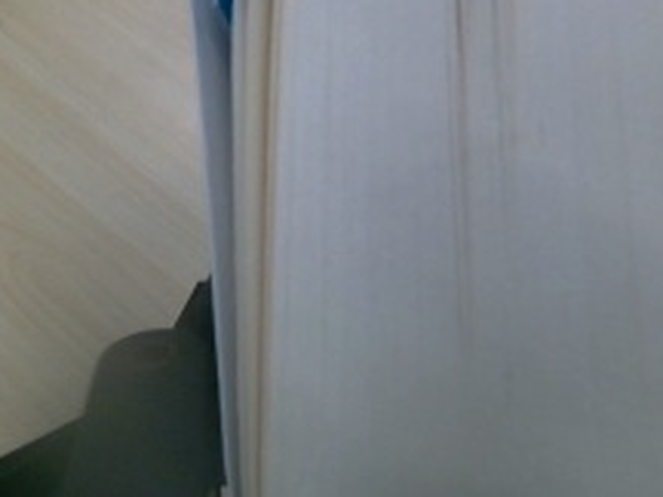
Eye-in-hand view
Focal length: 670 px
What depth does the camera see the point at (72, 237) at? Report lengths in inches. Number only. 12.2
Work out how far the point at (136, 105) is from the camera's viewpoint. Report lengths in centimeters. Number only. 32.4
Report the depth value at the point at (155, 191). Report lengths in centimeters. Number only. 31.2
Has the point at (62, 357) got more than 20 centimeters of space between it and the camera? Yes.
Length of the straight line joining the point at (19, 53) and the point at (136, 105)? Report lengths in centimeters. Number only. 7.1
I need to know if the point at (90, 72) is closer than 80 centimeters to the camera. Yes.
